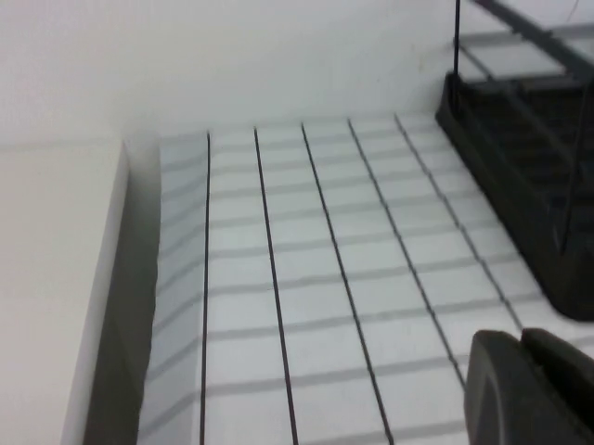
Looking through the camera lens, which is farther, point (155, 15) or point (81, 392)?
point (155, 15)

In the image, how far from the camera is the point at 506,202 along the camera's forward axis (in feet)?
1.38

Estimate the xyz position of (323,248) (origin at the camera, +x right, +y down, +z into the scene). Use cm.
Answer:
(1.8, 1.5, 40.6)

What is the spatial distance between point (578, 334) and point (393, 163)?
0.22 meters

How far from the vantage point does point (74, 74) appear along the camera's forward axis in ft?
1.65

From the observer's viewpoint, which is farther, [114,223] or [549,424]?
[114,223]

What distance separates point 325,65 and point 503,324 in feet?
0.96

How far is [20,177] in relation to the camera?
0.50m

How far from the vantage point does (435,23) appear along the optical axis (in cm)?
51.4

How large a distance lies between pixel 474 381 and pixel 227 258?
301mm

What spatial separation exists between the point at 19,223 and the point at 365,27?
0.34 m

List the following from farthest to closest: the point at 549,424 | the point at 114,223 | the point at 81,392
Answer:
the point at 114,223 → the point at 81,392 → the point at 549,424

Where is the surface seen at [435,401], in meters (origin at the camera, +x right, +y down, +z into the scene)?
(0.073, 0.093, 0.303)

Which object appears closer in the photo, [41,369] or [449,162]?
[41,369]

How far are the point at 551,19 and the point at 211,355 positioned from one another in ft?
1.45

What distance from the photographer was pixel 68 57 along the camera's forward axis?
0.49m

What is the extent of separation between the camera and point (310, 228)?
42.5cm

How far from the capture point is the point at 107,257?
1.403 ft

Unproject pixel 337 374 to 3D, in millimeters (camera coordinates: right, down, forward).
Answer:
(22, 82, 319)

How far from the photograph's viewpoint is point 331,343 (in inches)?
13.24

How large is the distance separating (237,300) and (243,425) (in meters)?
0.09

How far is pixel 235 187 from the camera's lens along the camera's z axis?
475mm

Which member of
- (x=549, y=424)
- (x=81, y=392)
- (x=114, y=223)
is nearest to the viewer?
(x=549, y=424)
